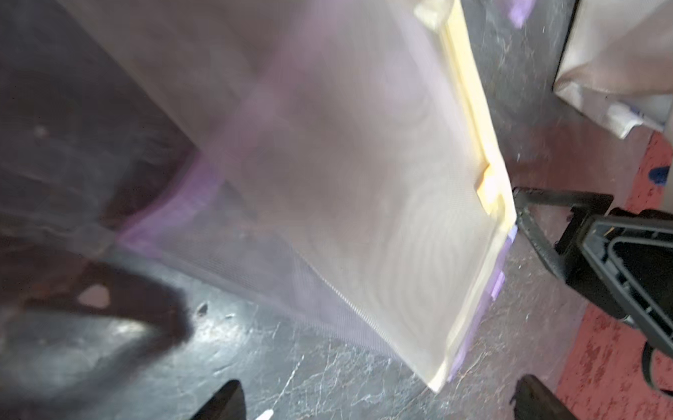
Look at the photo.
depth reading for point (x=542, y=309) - 39.2 cm
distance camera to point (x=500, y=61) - 18.0 cm
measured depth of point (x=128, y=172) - 8.9 cm
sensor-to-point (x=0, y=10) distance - 7.0 cm
